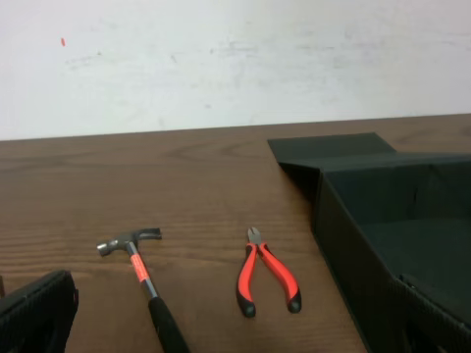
**Fingertips to the hammer, what's the distance? No need to be exact. Reply in plain English.**
11 inches from the fingertips.

**Could you tell me the side and height adjustment to line the gripper up with the black handle at (167, 329)? No need to be exact. Reply in plain English.**
2 inches to the left and 6 inches down, roughly.

**Quick check: fingertips to the black handle at (167, 329), along the approach axis, how far? No need to be exact. Reply in plain English.**
Estimated 4 inches.

